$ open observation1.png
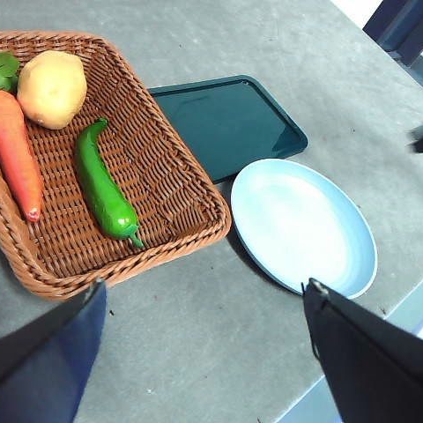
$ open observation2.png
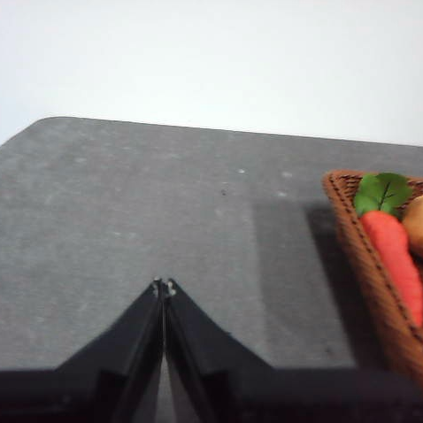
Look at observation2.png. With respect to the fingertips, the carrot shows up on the right side of the frame.
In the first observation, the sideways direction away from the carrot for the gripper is right.
